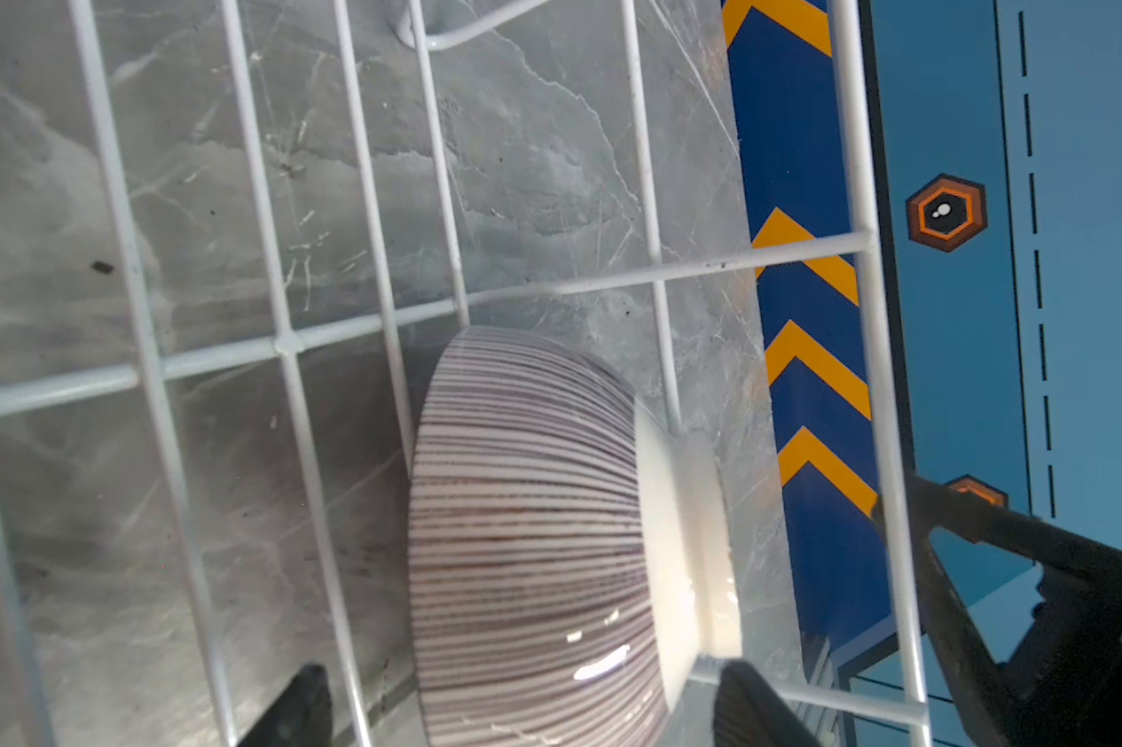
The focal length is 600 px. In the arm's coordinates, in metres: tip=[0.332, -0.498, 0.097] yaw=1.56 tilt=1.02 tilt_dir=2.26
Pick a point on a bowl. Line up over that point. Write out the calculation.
Bowl: at (529, 572)
Going straight down, the gripper lands at: (440, 673)
Error right in the image ≈ 0.012 m
Error up in the image ≈ 0.016 m
Image right, in the arm's axes = (cos(yaw), sin(yaw)) = (cos(1.56), sin(1.56)) = (0.011, 1.000)
Image up, in the arm's axes = (-sin(yaw), cos(yaw)) = (-1.000, 0.011)
Move = error right · image right + error up · image up = 0.012 · (0.011, 1.000) + 0.016 · (-1.000, 0.011) = (-0.016, 0.012) m
Goal = tip + move = (0.332, -0.498) + (-0.016, 0.012) = (0.316, -0.486) m
Length of the move = √((-0.016)² + 0.012²) = 0.02000 m
Already lined up (within 0.02 m)? 0.02000 ≥ 0.02, so no
